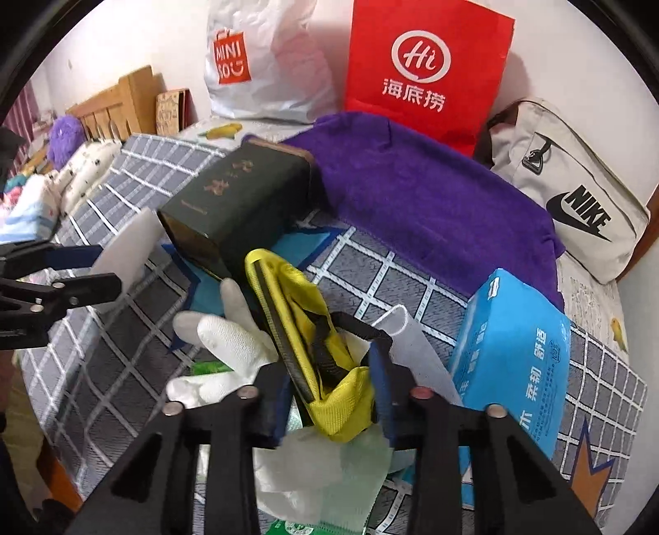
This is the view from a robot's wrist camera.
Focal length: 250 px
<question>Give me the range from the camera to pixel column 454, row 103.
A) 262 mm B) 166 mm</question>
<answer>A</answer>
<question>Give me the range from the camera to pixel column 444, row 453.
A) 48 mm B) 32 mm C) 22 mm</question>
<answer>A</answer>
<question>Give me the range from the camera to pixel column 375, row 82.
A) 674 mm B) 447 mm C) 296 mm D) 196 mm</question>
<answer>C</answer>
<question>Give me the range from the camera to pixel column 335, row 264.
A) 110 mm B) 209 mm</question>
<answer>B</answer>
<question>Give me the range from the camera to pixel column 259, row 84.
A) 155 mm B) 288 mm</question>
<answer>B</answer>
<question>Give me the range from the camera to pixel column 258, row 128.
A) 352 mm B) 648 mm C) 191 mm</question>
<answer>A</answer>
<question>What's the range from the camera to pixel column 465, row 410?
A) 66 mm B) 127 mm</question>
<answer>A</answer>
